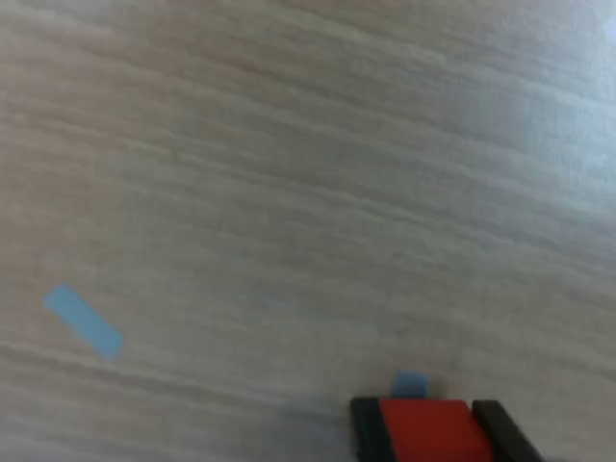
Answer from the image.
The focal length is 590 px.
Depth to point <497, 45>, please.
I'd estimate 155 mm.

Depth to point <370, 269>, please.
I'd estimate 163 mm.

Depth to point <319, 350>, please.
I'd estimate 166 mm.

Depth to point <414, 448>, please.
I'd estimate 140 mm.

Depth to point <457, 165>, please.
I'd estimate 160 mm.

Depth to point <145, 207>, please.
I'd estimate 155 mm.

